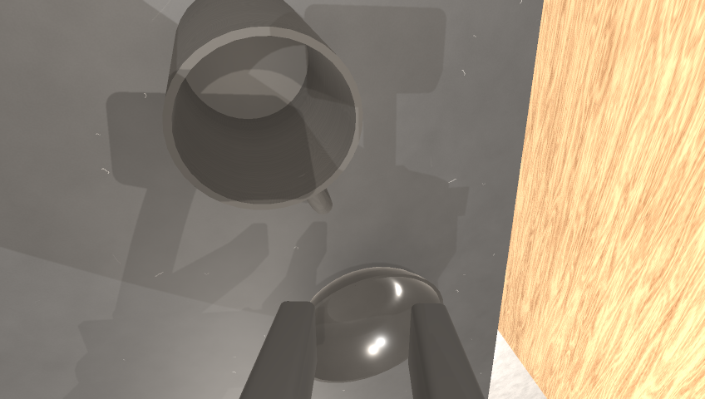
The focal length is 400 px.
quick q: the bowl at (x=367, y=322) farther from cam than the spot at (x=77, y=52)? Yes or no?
yes
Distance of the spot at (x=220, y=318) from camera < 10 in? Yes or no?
no
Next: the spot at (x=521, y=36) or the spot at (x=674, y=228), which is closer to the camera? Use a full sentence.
The nearer to the camera, of the spot at (x=521, y=36) and the spot at (x=674, y=228), is the spot at (x=521, y=36).
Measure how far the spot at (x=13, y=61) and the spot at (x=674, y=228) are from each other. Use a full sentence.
The 3D distance between the spot at (x=13, y=61) and the spot at (x=674, y=228) comes to 30.9 in.
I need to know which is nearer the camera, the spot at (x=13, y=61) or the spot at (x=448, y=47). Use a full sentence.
Looking at the spot at (x=13, y=61) and the spot at (x=448, y=47), what sits nearer the lens is the spot at (x=13, y=61).
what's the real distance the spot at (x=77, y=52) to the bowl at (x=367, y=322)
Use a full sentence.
The direct distance between the spot at (x=77, y=52) and the bowl at (x=367, y=322) works out to 12.5 in.
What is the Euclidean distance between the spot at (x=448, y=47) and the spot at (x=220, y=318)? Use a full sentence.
The spot at (x=220, y=318) lies at a distance from the spot at (x=448, y=47) of about 10.9 in.
